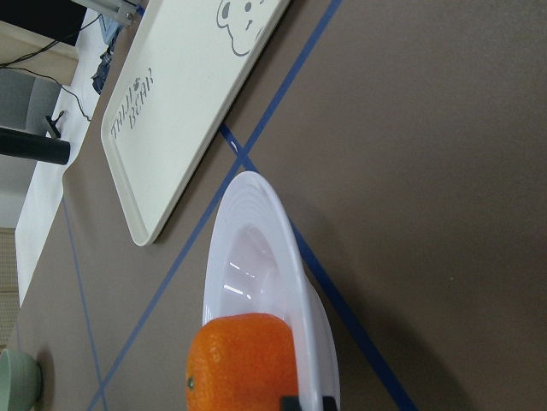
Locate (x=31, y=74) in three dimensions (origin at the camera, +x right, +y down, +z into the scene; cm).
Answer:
(-72.2, -38.6, 116.8)

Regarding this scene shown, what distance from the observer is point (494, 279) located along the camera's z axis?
19.7 cm

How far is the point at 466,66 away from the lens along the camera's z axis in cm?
22.1

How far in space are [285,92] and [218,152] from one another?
10.0 cm

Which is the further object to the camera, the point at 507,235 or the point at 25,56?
the point at 25,56

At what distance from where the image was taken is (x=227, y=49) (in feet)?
1.292

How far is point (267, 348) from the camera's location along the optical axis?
17.5 cm

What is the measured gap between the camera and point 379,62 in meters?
0.263

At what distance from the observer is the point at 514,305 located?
190 mm

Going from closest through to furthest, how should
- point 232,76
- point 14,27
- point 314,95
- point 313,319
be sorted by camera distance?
point 313,319 < point 314,95 < point 232,76 < point 14,27

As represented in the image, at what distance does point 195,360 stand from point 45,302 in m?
0.737

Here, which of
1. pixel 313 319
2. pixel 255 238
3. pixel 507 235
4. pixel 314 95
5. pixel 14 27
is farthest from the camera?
pixel 14 27

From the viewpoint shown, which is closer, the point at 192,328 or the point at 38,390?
the point at 192,328

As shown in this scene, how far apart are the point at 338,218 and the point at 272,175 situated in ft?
0.261

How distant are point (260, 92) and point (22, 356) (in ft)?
2.387

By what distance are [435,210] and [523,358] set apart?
83 mm

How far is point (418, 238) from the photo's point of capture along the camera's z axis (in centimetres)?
22.8

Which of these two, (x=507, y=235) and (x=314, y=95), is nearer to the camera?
(x=507, y=235)

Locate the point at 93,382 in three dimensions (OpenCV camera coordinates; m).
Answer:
(-0.256, 0.252, 0.559)

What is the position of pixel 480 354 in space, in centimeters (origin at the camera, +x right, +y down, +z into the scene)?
(10.3, 7.5, 19.7)

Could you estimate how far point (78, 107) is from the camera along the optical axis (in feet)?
3.760

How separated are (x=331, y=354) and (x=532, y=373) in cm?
10.3

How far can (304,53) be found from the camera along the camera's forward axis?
1.039 feet
